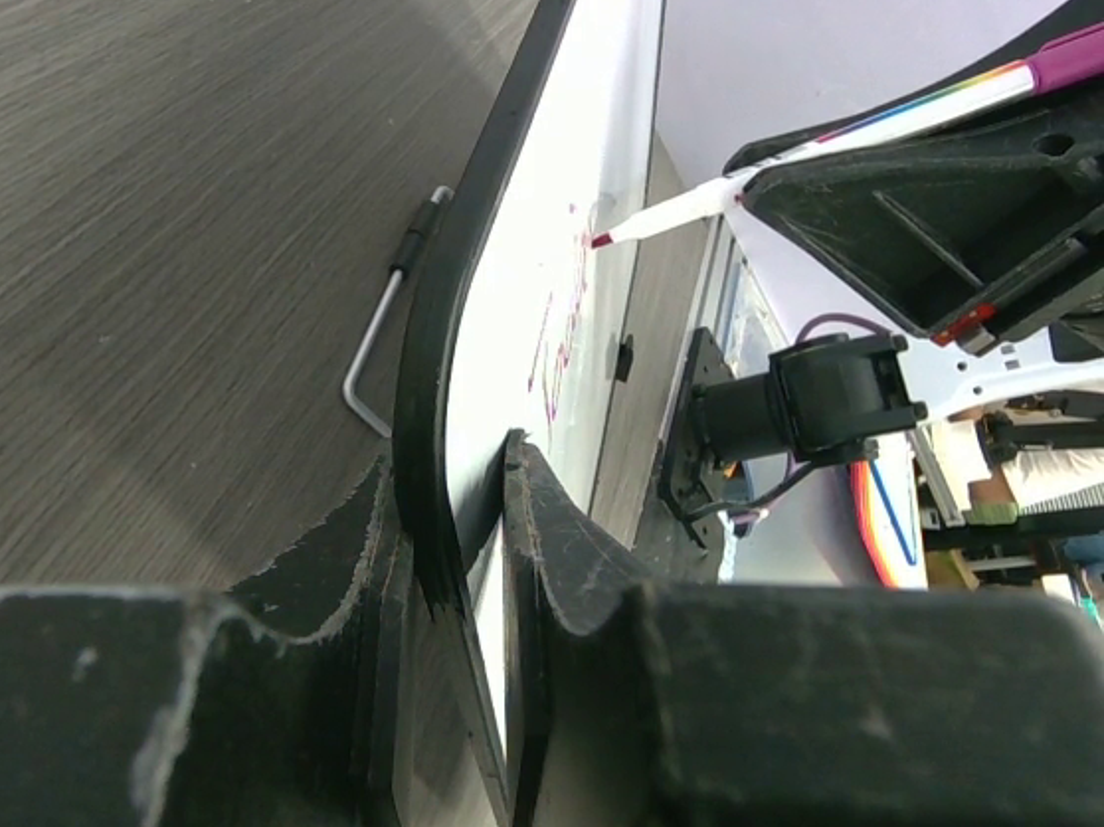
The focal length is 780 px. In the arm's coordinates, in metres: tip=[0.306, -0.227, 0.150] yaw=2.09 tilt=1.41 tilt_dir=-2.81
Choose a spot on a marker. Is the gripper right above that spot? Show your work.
Marker: pixel (1071, 60)
Spot straight below the gripper: (110, 557)
Offset right in the picture ≈ 0.124 m
Offset up in the picture ≈ 0.119 m
Picture right, in the arm's axes = (cos(yaw), sin(yaw)) = (cos(2.09), sin(2.09)) = (-0.496, 0.868)
Picture up, in the arm's axes = (-sin(yaw), cos(yaw)) = (-0.868, -0.496)
Move = offset right × picture right + offset up × picture up = 0.124 × (-0.496, 0.868) + 0.119 × (-0.868, -0.496) = (-0.165, 0.049) m
Goal = tip + move = (0.306, -0.227) + (-0.165, 0.049) = (0.141, -0.178) m
Distance to move = √((-0.165)² + 0.049²) = 0.172 m
Lined up (within 0.02 m)? 0.172 ≥ 0.02, so no
